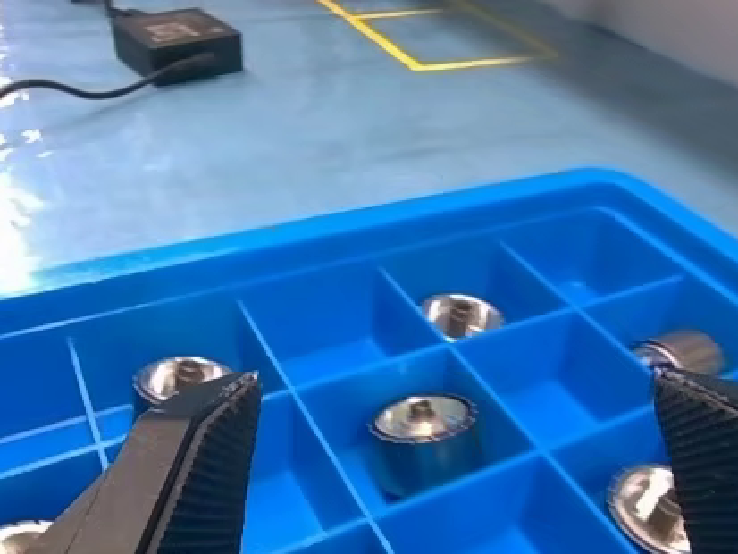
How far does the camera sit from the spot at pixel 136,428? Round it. 8cm
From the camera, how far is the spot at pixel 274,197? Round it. 41cm
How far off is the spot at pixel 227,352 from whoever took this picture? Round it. 26cm
